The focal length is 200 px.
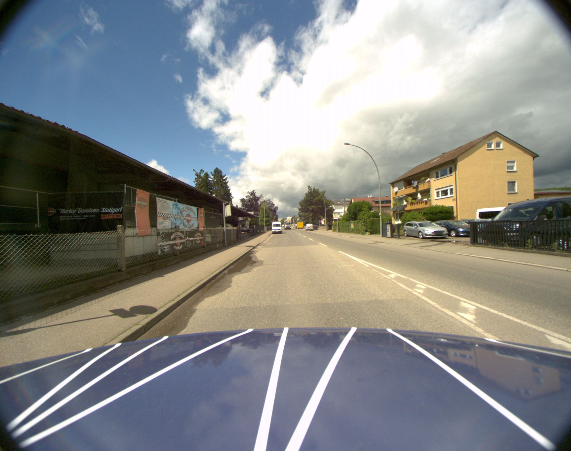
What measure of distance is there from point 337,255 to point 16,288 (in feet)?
35.5

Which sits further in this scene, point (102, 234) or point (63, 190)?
point (63, 190)

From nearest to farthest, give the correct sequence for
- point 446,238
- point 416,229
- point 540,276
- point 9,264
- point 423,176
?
point 540,276 < point 9,264 < point 446,238 < point 416,229 < point 423,176

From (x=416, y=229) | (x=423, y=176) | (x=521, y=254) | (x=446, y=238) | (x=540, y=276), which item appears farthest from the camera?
(x=423, y=176)

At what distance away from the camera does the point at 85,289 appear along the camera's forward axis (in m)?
4.49

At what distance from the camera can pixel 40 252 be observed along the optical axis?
6.62m

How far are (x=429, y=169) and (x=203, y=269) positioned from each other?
34622 millimetres

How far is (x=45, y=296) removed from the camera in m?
4.26

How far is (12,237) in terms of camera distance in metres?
7.09

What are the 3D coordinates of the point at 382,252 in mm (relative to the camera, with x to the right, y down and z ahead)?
(5392, 1395, 11213)

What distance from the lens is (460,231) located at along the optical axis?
649 inches

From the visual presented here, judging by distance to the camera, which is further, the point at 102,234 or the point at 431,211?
the point at 431,211

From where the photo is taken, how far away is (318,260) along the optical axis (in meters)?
9.38

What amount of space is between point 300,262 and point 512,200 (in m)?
32.6

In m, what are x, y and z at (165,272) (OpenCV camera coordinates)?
(-4.34, 1.60, 7.18)

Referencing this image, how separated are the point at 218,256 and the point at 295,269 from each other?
5346 millimetres

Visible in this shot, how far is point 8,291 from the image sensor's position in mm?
4637

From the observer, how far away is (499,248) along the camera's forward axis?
31.9 ft

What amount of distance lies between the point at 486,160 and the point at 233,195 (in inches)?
2451

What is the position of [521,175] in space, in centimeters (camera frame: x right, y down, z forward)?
(2965, -660, 2531)

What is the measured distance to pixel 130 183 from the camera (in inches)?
505

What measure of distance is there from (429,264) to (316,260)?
448 centimetres
